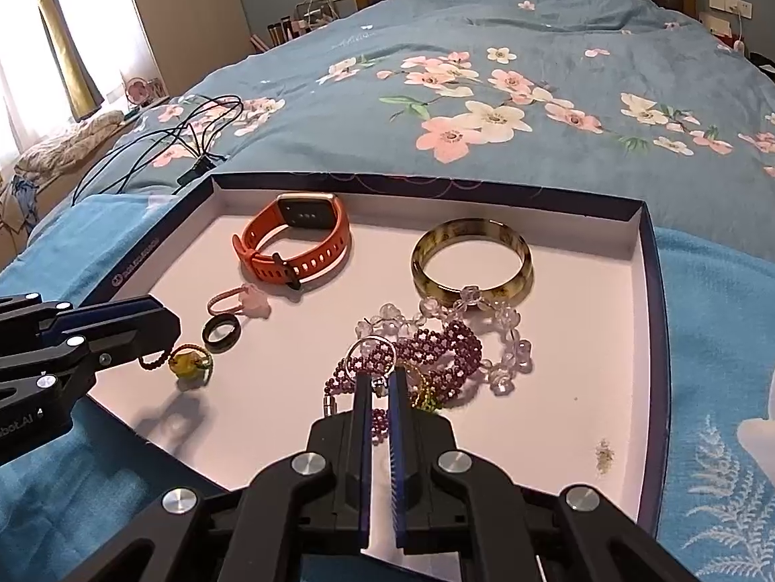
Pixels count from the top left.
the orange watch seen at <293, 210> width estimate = 6.6 cm.
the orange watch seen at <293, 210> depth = 25.3 cm.
